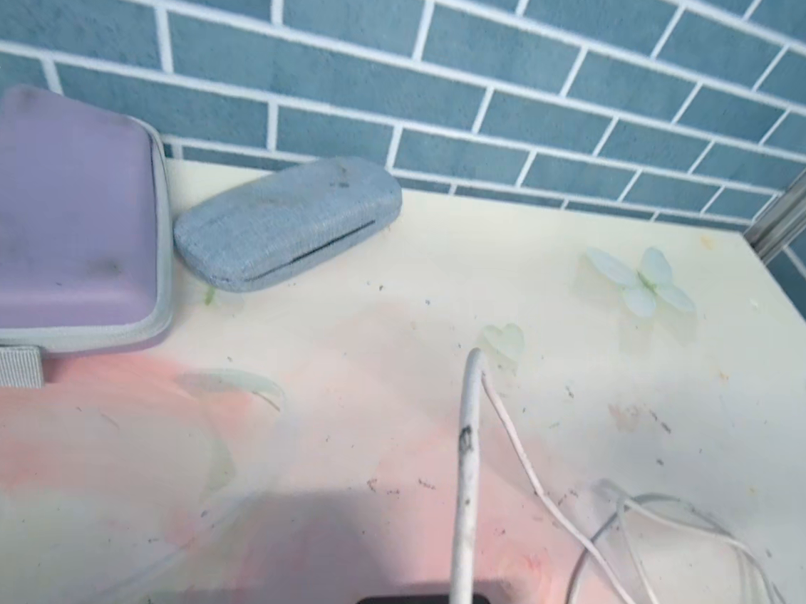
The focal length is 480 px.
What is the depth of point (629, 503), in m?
0.303
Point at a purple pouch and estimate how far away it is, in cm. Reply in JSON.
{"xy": [61, 269], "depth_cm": 21.3}
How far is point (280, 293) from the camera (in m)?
0.295
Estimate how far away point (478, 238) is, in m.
0.390
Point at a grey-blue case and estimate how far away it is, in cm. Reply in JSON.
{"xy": [270, 228], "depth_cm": 28.6}
